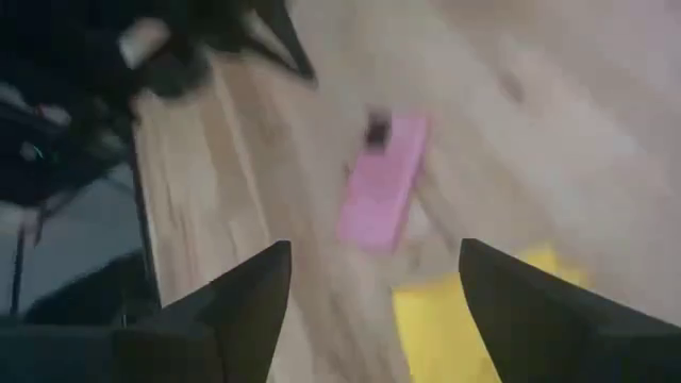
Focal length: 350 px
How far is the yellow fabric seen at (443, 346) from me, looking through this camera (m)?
0.257 metres
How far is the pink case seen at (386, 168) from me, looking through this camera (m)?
0.367 metres
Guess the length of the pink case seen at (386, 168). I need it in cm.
14.8 centimetres
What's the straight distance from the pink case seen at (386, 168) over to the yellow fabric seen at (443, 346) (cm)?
18.1 centimetres
